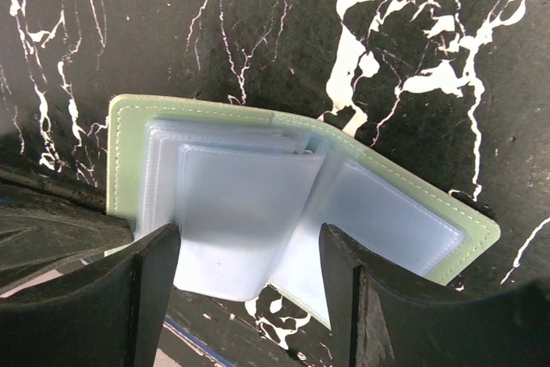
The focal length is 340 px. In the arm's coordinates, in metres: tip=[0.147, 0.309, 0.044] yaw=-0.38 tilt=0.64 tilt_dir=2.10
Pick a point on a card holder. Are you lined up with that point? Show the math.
Card holder: pixel (244, 187)
Going straight down, the gripper lands at: (247, 230)
Error right in the picture ~ 0.003 m
Error up in the picture ~ 0.025 m
Picture right, in the arm's axes = (cos(yaw), sin(yaw)) = (cos(-0.38), sin(-0.38)) = (0.929, -0.371)
Picture up, in the arm's axes = (-sin(yaw), cos(yaw)) = (0.371, 0.929)
Move = error right * picture right + error up * picture up = 0.003 * (0.929, -0.371) + 0.025 * (0.371, 0.929) = (0.012, 0.022) m
New position = tip + move = (0.147, 0.309) + (0.012, 0.022) = (0.159, 0.331) m
Length of the move = sqrt(0.012**2 + 0.022**2) = 0.025 m
Lined up (within 0.02 m)? 0.025 >= 0.02, so no
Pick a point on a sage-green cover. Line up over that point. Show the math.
Sage-green cover: pixel (134, 109)
Going straight down, the gripper lands at: (247, 230)
Error right in the picture ~ -0.026 m
Error up in the picture ~ 0.056 m
Picture right, in the arm's axes = (cos(yaw), sin(yaw)) = (cos(-0.38), sin(-0.38)) = (0.929, -0.371)
Picture up, in the arm's axes = (-sin(yaw), cos(yaw)) = (0.371, 0.929)
Move = error right * picture right + error up * picture up = -0.026 * (0.929, -0.371) + 0.056 * (0.371, 0.929) = (-0.003, 0.062) m
New position = tip + move = (0.147, 0.309) + (-0.003, 0.062) = (0.144, 0.371) m
Length of the move = sqrt((-0.003)**2 + 0.062**2) = 0.062 m
Lined up to begin with (within 0.02 m)? 0.062 >= 0.02, so no
